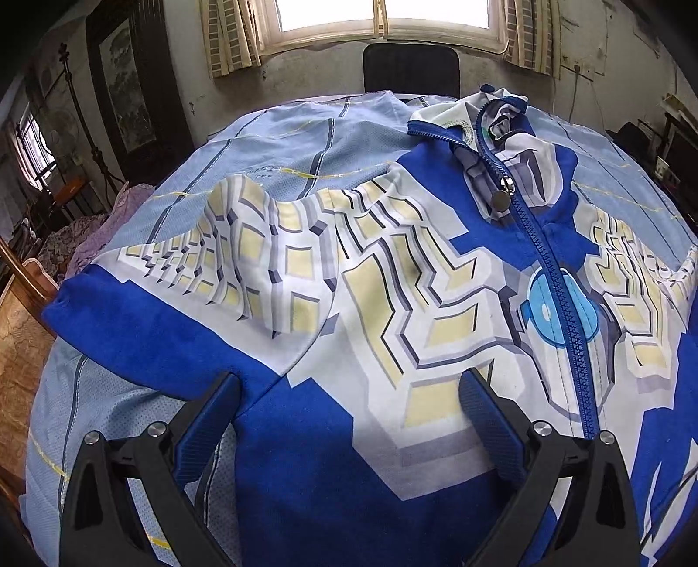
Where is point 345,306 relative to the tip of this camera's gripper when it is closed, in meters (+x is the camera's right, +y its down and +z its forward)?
(-0.002, -0.030, 0.001)

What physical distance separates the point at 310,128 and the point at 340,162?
0.428ft

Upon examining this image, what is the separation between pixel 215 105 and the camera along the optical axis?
1.024m

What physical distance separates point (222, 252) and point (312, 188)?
0.100m

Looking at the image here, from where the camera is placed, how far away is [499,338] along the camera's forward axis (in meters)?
0.116

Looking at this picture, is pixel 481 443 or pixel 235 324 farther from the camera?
pixel 235 324

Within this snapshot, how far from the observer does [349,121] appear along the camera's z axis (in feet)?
0.890

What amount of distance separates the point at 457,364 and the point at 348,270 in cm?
7.4

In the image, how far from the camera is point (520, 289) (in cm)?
12.9

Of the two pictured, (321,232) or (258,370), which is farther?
(321,232)

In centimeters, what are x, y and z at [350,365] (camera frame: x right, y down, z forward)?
(0.0, 3.1, 11.8)

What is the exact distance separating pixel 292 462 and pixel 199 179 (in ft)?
1.026

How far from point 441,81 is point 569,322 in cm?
121.3

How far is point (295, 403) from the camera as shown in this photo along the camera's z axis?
0.105 m

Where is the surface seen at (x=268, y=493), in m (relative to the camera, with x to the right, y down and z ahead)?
(-0.033, 0.079, 0.083)

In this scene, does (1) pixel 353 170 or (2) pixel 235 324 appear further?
(1) pixel 353 170

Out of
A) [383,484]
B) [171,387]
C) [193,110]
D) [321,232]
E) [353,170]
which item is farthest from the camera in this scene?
[193,110]

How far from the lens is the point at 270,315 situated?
0.130 metres

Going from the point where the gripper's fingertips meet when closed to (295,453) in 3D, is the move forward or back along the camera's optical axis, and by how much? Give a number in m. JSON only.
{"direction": "back", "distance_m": 0.037}

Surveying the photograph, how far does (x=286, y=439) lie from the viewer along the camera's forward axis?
9.6cm

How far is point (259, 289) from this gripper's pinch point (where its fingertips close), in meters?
0.059

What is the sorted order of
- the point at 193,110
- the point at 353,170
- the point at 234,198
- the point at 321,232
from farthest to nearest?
the point at 193,110
the point at 353,170
the point at 321,232
the point at 234,198

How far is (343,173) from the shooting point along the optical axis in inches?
8.87

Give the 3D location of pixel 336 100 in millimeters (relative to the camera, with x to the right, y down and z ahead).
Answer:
(-25, -373, 413)

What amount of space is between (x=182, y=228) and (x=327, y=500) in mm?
240

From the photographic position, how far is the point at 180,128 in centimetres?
105.0

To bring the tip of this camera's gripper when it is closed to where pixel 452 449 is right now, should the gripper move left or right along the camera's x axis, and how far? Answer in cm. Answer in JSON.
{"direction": "right", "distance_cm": 4.2}
